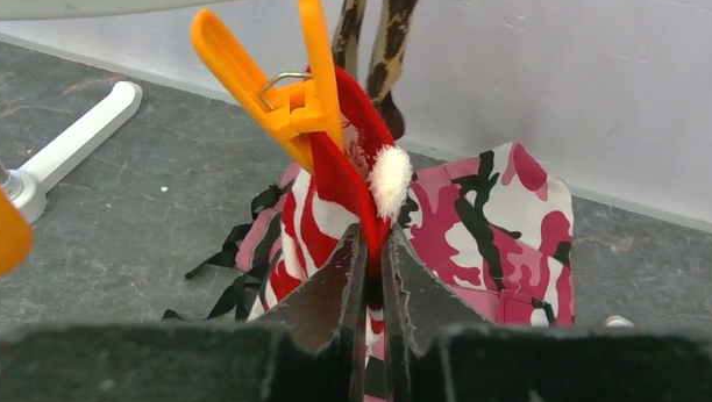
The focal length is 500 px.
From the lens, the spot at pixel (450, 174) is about 540mm away.
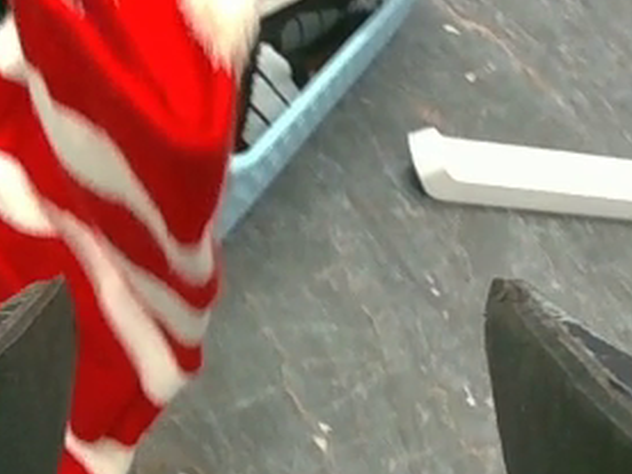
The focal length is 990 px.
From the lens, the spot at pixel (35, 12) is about 134mm away.
